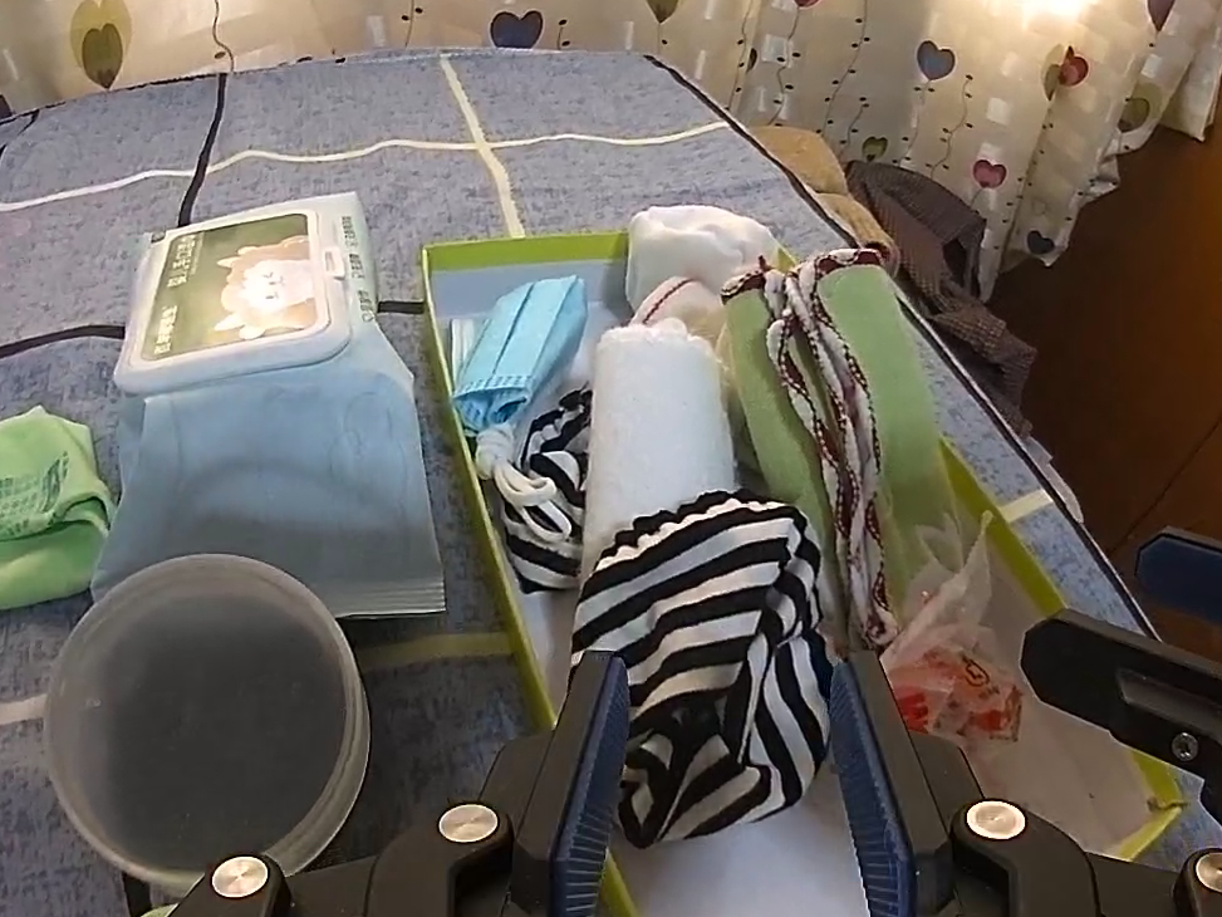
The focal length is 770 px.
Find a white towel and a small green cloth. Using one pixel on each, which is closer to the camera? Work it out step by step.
White towel: pixel (661, 444), depth ≈ 20.9 cm
Small green cloth: pixel (60, 528), depth ≈ 16.1 cm
Comparison: 16.1 < 20.9
Answer: small green cloth
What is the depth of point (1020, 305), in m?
1.06
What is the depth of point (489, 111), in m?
0.44
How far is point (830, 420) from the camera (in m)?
0.20
